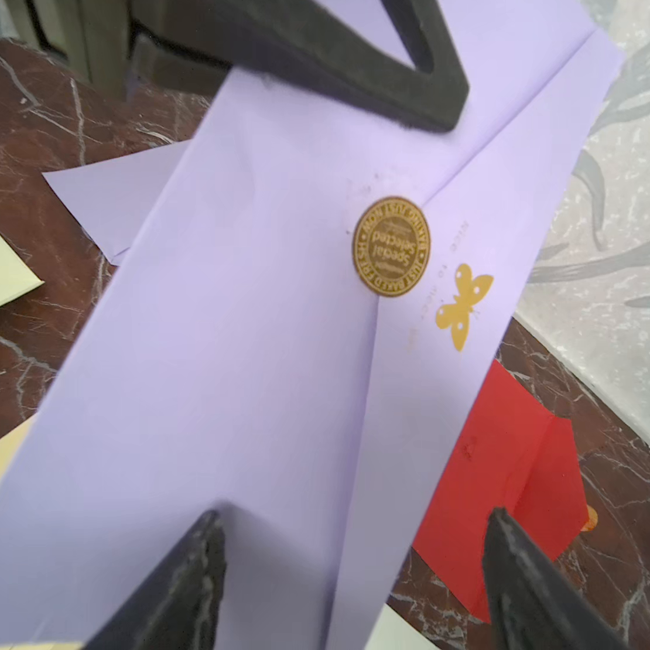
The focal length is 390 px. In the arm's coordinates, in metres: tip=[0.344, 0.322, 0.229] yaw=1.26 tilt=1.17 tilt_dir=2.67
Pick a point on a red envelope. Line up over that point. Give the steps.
Red envelope: pixel (511, 465)
Spot straight below the gripper: (327, 543)
Error right in the picture ≈ 0.245 m
Error up in the picture ≈ 0.107 m
Picture right, in the arm's axes = (cos(yaw), sin(yaw)) = (cos(1.26), sin(1.26)) = (0.306, 0.952)
Picture up, in the arm's axes = (-sin(yaw), cos(yaw)) = (-0.952, 0.306)
Move = error right · picture right + error up · picture up = 0.245 · (0.306, 0.952) + 0.107 · (-0.952, 0.306) = (-0.027, 0.266) m
Target = tip + move = (0.344, 0.322) + (-0.027, 0.266) = (0.317, 0.588) m
Distance to move = √((-0.027)² + 0.266²) = 0.267 m
Lined up to begin with (within 0.02 m)? 0.267 ≥ 0.02, so no
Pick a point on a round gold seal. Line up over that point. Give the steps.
Round gold seal: pixel (378, 256)
Spot straight below the gripper: (327, 543)
Error right in the picture ≈ -0.003 m
Error up in the picture ≈ 0.057 m
Picture right, in the arm's axes = (cos(yaw), sin(yaw)) = (cos(1.26), sin(1.26)) = (0.306, 0.952)
Picture up, in the arm's axes = (-sin(yaw), cos(yaw)) = (-0.952, 0.306)
Move = error right · picture right + error up · picture up = -0.003 · (0.306, 0.952) + 0.057 · (-0.952, 0.306) = (-0.055, 0.015) m
Target = tip + move = (0.344, 0.322) + (-0.055, 0.015) = (0.289, 0.337) m
Distance to move = √((-0.055)² + 0.015²) = 0.057 m
Lined up to begin with (within 0.02 m)? 0.057 ≥ 0.02, so no
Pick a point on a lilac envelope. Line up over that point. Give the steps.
Lilac envelope: pixel (269, 394)
Spot straight below the gripper: (327, 543)
Error right in the picture ≈ -0.026 m
Error up in the picture ≈ 0.021 m
Picture right, in the arm's axes = (cos(yaw), sin(yaw)) = (cos(1.26), sin(1.26)) = (0.306, 0.952)
Picture up, in the arm's axes = (-sin(yaw), cos(yaw)) = (-0.952, 0.306)
Move = error right · picture right + error up · picture up = -0.026 · (0.306, 0.952) + 0.021 · (-0.952, 0.306) = (-0.028, -0.018) m
Target = tip + move = (0.344, 0.322) + (-0.028, -0.018) = (0.316, 0.304) m
Distance to move = √((-0.028)² + (-0.018)²) = 0.033 m
Lined up to begin with (within 0.02 m)? 0.033 ≥ 0.02, so no
